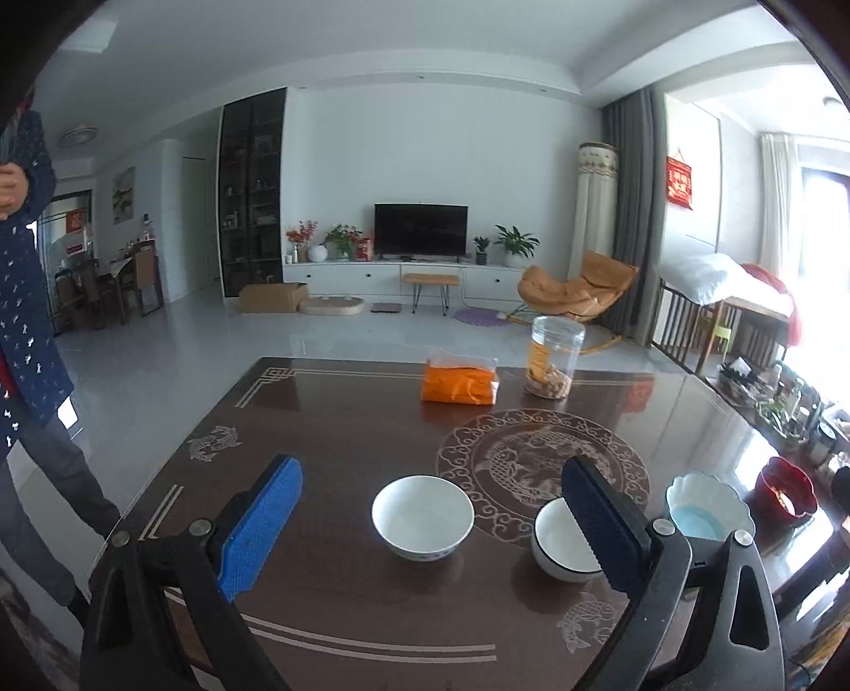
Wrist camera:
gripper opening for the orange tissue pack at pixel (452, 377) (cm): 9.1
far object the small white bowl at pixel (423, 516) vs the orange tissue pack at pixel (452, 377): orange tissue pack
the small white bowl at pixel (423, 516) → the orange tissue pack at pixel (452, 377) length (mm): 314
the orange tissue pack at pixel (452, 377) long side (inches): 5.8
